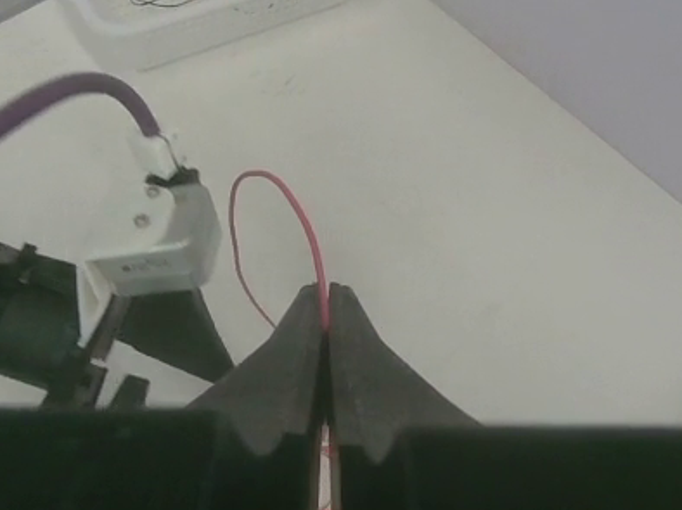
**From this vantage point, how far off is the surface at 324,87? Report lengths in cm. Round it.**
75

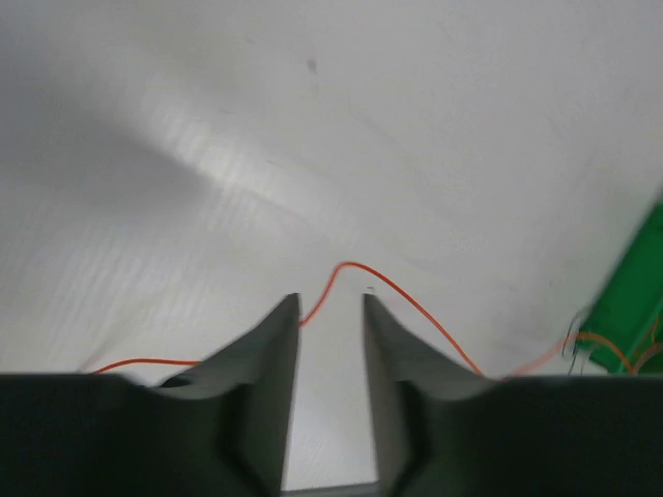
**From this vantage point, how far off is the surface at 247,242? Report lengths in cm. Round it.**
22

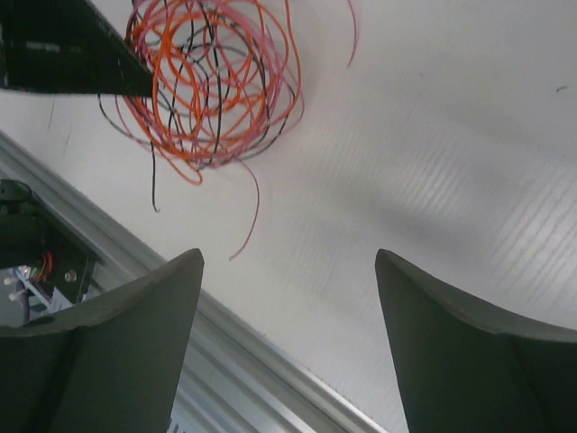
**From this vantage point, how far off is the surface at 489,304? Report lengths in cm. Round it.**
9

